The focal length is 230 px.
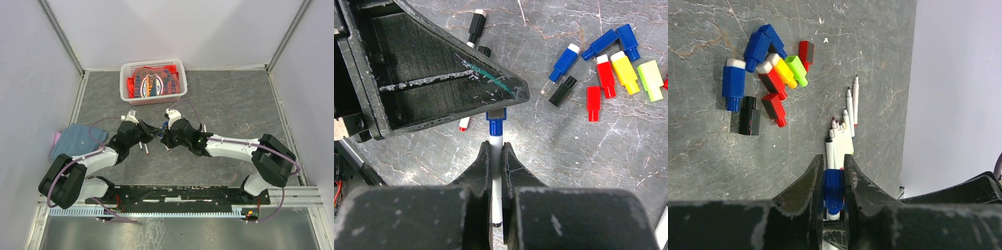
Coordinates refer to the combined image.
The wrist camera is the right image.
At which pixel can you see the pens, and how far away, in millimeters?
(844, 142), 351 millimeters

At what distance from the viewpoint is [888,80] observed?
0.536 metres

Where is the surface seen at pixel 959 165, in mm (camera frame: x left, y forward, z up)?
(-395, 706, -128)

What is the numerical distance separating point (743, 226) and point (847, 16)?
0.356 metres

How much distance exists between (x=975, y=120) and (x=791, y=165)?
0.634m

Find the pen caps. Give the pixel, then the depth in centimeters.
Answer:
(772,83), 20.8 centimeters

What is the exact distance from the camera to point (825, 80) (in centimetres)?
30.3

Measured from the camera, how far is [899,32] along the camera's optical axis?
22.62 inches

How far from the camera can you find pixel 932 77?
72.7cm

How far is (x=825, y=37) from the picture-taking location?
0.969ft

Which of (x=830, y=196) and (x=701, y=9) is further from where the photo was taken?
(x=701, y=9)

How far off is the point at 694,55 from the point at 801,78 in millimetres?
104

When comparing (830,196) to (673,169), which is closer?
(830,196)

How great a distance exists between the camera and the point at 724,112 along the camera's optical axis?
182mm

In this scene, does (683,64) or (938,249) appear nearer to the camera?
(938,249)

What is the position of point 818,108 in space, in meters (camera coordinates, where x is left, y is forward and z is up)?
(0.022, 0.297, 0.021)

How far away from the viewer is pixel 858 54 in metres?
0.383

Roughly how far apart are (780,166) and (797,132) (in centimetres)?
4.5

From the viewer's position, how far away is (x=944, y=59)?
708 millimetres
